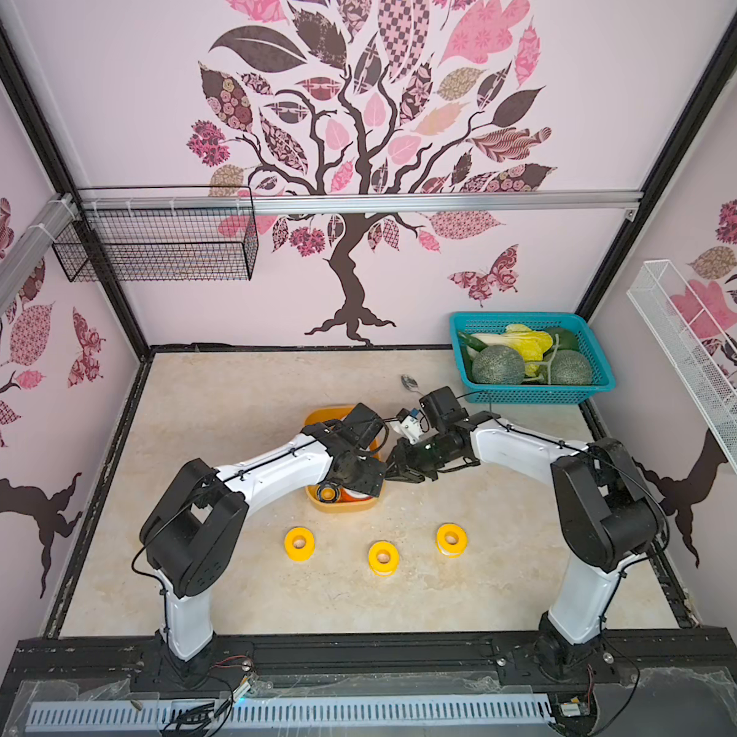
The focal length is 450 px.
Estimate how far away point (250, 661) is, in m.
0.75
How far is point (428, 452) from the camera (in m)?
0.82
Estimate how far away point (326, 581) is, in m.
0.85
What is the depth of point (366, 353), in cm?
124.6
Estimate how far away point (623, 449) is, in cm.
52.7
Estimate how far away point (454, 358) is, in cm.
110.6
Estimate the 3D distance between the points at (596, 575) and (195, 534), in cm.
47.5
